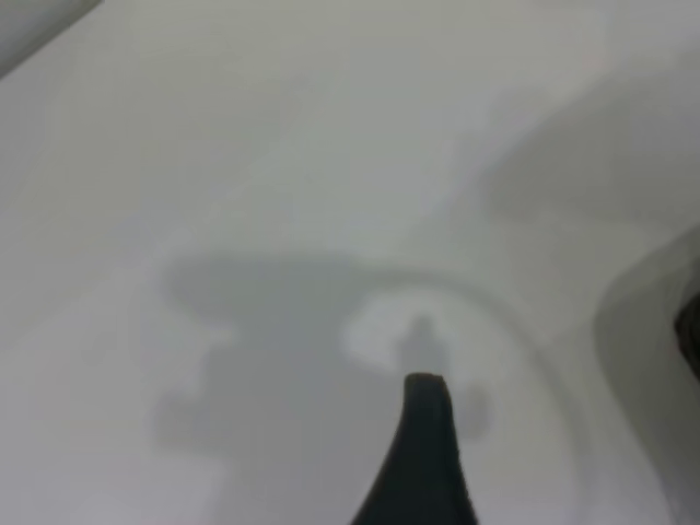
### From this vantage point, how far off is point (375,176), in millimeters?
~350 mm

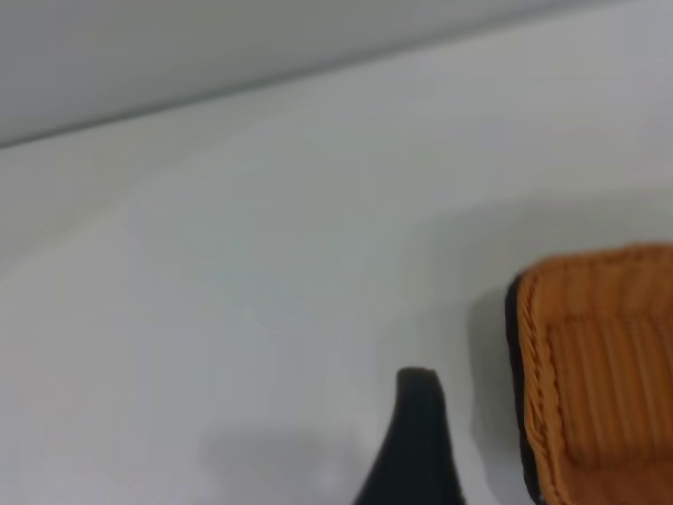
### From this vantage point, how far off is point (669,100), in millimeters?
~720 mm

